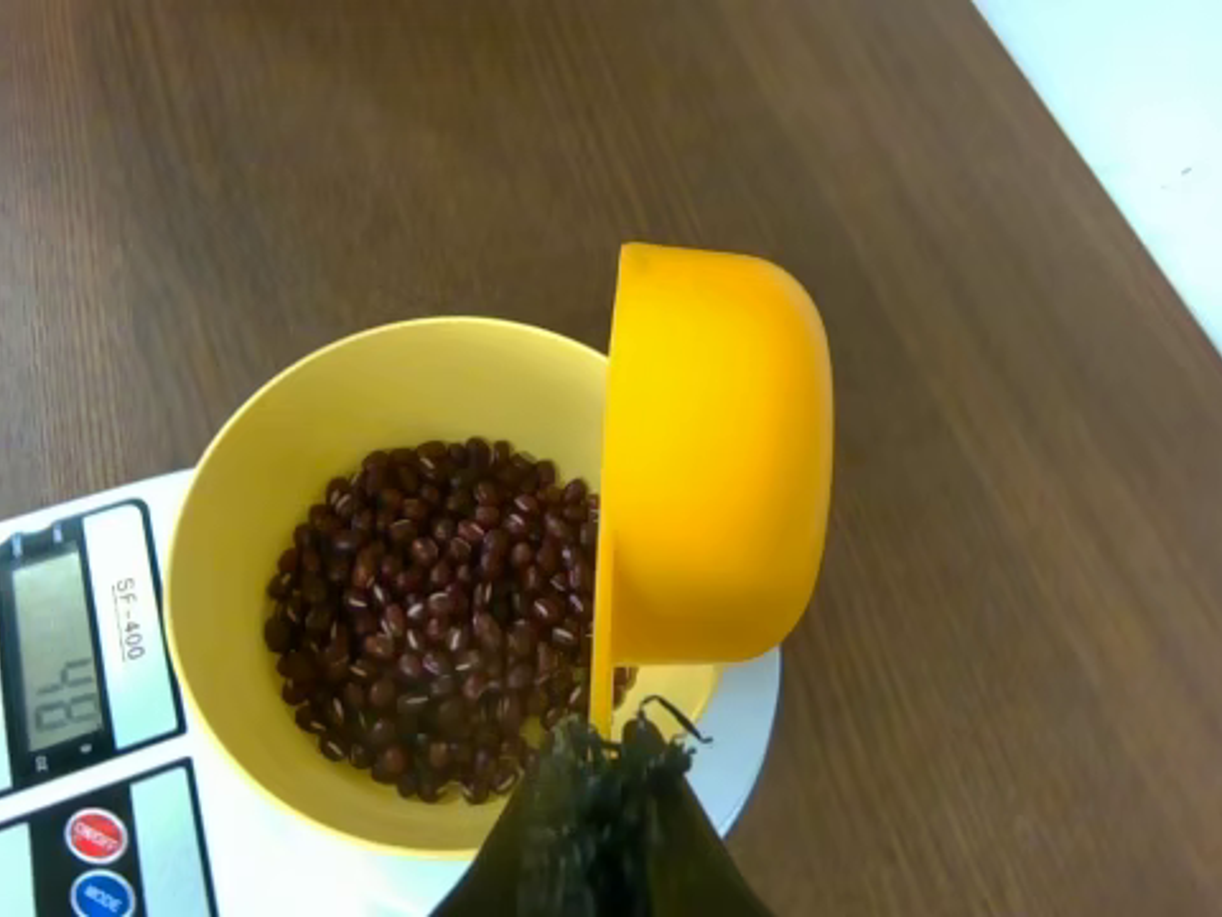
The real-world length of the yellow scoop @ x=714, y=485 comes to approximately 5.6 centimeters.
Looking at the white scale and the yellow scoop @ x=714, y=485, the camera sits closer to the yellow scoop.
